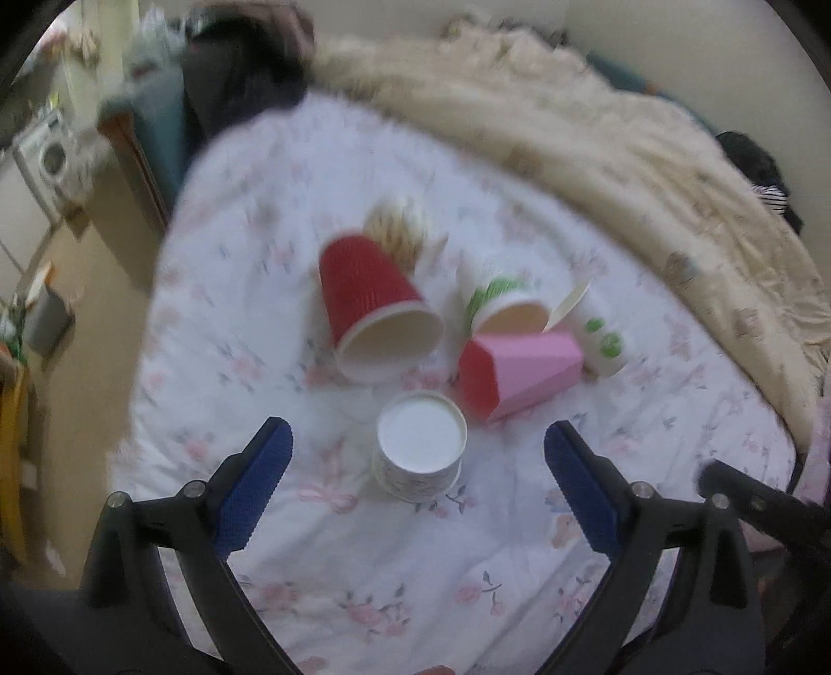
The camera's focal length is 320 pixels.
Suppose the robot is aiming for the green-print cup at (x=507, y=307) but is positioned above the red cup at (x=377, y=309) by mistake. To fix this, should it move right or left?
right
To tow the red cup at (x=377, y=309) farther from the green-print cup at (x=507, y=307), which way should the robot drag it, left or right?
left
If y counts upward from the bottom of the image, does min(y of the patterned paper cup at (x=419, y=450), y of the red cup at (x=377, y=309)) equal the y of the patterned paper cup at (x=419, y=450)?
yes
